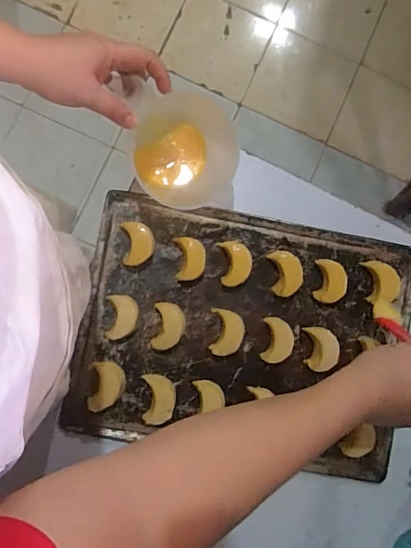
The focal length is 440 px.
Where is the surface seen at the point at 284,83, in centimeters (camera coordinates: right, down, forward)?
(26.6, -63.8, 145.7)

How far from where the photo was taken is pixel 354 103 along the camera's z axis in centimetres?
146.0

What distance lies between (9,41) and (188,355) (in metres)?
0.420

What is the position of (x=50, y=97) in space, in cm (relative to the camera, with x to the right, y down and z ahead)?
(-14.7, -16.7, 41.3)

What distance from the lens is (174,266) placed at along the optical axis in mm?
618

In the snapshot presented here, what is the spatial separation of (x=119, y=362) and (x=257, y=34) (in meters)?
1.317

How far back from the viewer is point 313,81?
1476 millimetres

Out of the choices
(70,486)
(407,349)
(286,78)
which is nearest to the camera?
(70,486)

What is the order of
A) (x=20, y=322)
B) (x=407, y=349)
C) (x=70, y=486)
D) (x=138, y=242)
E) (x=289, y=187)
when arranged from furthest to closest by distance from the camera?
(x=289, y=187)
(x=138, y=242)
(x=407, y=349)
(x=70, y=486)
(x=20, y=322)

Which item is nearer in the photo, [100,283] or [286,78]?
[100,283]

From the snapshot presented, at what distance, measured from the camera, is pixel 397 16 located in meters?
1.537

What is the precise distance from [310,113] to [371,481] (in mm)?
1192

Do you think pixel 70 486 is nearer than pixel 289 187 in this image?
Yes

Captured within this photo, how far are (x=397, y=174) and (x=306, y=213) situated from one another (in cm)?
95.9

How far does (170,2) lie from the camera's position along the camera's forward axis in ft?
4.846

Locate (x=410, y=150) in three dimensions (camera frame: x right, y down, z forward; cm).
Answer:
(67.9, -40.7, 144.1)

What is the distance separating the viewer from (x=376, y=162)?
1.463m

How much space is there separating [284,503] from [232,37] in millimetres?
1419

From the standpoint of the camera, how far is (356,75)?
144.9 cm

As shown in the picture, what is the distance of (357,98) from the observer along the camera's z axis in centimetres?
145.9

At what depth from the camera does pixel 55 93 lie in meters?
0.411

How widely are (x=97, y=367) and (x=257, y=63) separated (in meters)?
1.246

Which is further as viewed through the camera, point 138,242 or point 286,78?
point 286,78
